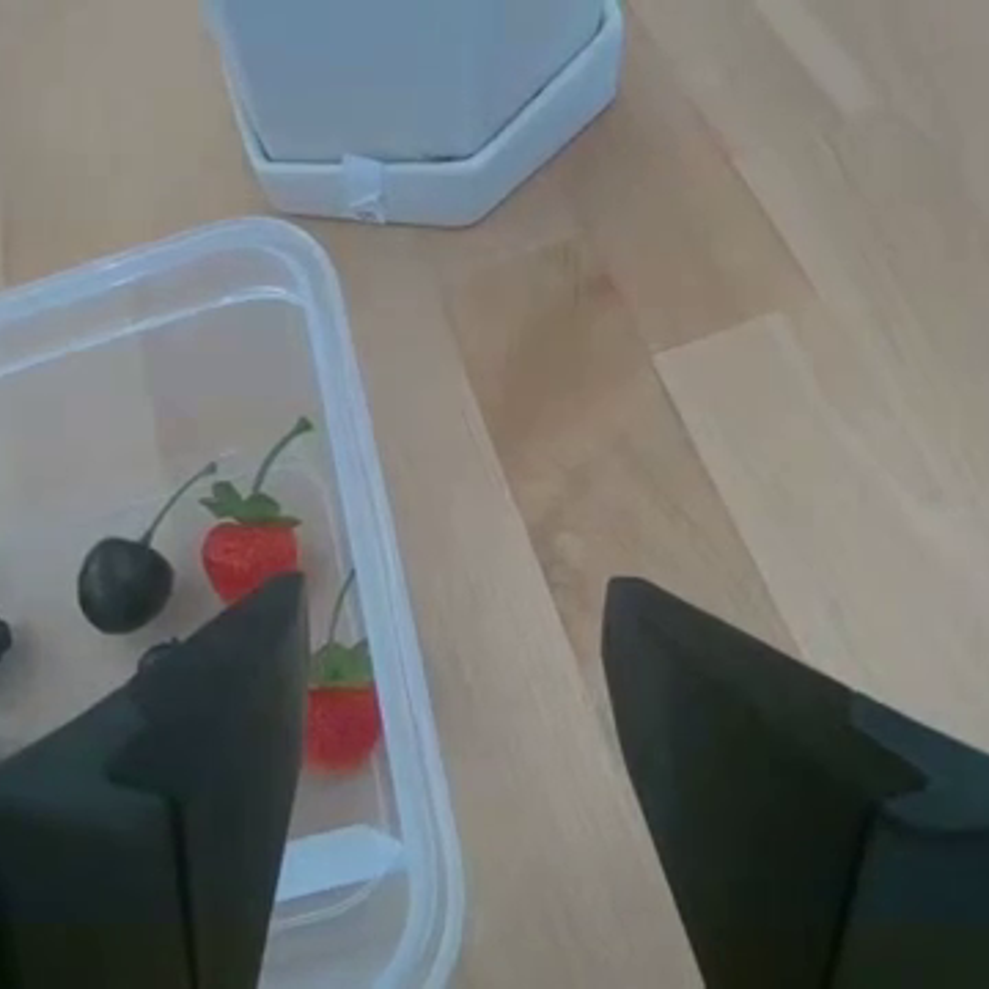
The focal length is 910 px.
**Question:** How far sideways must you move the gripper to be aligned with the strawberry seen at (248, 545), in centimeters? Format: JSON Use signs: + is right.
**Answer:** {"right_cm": -4.1}

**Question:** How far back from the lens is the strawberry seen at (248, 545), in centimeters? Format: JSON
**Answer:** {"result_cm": 22.3}

